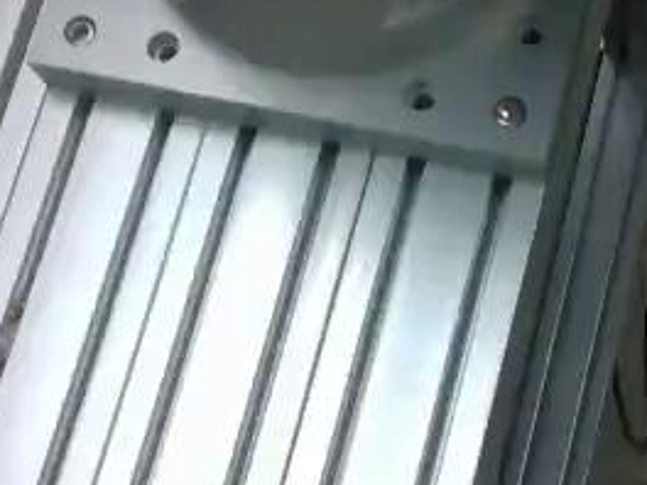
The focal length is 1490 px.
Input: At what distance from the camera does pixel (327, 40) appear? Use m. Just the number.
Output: 0.48
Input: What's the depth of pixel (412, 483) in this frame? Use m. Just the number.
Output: 0.47
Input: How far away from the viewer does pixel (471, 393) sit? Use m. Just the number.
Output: 0.47
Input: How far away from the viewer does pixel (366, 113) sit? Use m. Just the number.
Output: 0.49
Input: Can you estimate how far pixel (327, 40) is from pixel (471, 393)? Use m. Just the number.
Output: 0.12
